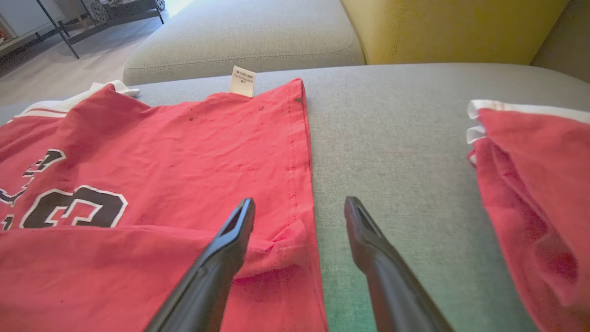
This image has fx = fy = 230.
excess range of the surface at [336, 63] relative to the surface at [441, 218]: 328 mm
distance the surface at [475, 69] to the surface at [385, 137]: 229 mm
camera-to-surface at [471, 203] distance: 150 mm
